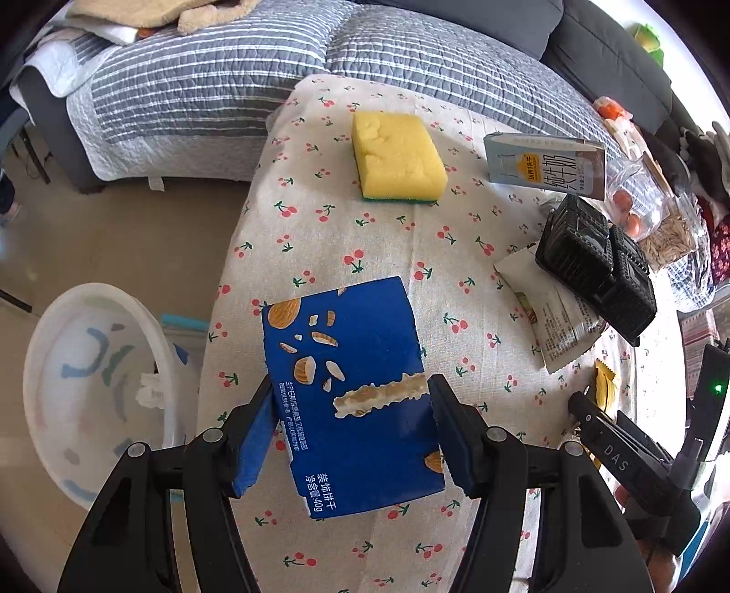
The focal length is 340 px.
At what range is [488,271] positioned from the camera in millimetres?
200

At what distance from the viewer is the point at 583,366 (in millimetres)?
190

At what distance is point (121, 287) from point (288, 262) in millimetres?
540

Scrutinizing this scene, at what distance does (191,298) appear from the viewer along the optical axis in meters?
0.477

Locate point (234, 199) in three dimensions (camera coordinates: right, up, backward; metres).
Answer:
(-0.279, 0.249, -0.563)

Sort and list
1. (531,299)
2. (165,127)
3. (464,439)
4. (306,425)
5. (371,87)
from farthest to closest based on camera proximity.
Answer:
(165,127) → (371,87) → (531,299) → (306,425) → (464,439)

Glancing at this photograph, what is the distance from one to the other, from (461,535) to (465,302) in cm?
16.3

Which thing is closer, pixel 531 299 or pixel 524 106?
pixel 531 299

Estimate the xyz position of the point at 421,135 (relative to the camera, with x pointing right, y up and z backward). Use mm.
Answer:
(53, 142, -195)

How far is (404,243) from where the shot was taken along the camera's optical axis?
0.193 metres

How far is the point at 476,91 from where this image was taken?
28.0 centimetres

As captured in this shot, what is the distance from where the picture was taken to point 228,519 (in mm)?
42

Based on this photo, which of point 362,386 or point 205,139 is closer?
point 362,386

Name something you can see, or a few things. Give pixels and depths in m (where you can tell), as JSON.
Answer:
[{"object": "milk carton", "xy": [543, 169], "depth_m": 0.185}, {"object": "cherry-print tablecloth", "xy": [328, 236], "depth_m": 0.189}, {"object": "white wrapper", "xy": [552, 310], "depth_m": 0.168}, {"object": "white trash bin", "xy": [91, 392]}, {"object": "blue biscuit box", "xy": [351, 383], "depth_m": 0.093}, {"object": "yellow sponge", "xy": [396, 154], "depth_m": 0.183}]

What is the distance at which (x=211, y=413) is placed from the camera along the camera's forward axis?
0.465 ft

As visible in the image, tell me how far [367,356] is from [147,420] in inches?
14.40

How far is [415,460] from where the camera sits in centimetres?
8.6

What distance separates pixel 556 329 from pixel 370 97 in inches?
11.78
